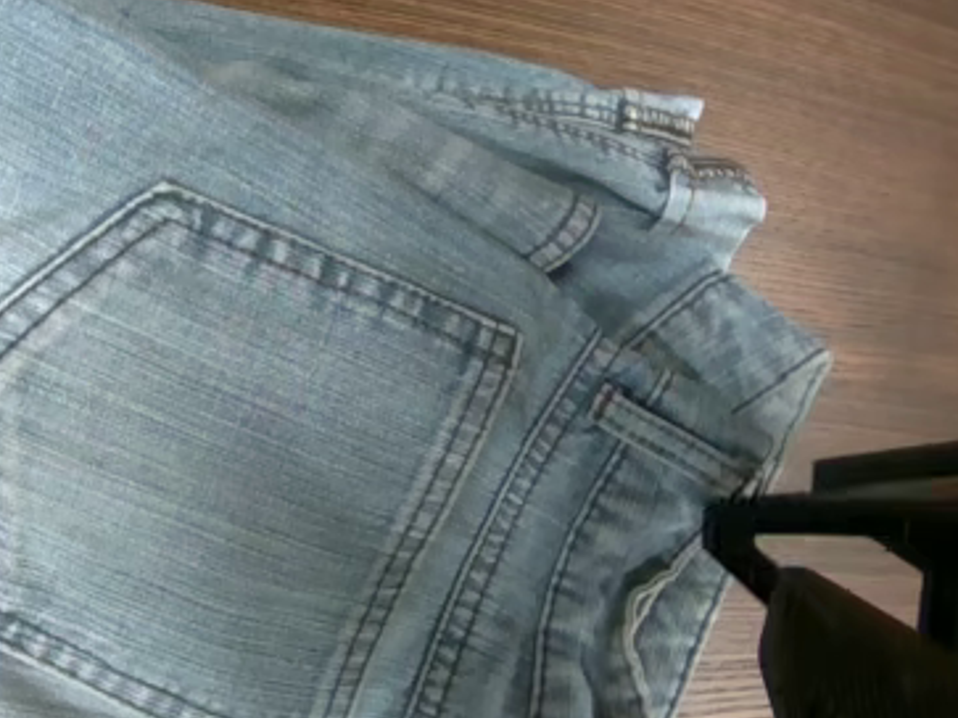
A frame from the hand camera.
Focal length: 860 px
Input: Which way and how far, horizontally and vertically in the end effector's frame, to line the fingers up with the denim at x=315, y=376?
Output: left by 2.1 cm, then down by 6.4 cm
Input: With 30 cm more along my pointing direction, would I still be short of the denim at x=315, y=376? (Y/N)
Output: N
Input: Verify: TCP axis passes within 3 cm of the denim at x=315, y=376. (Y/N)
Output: N
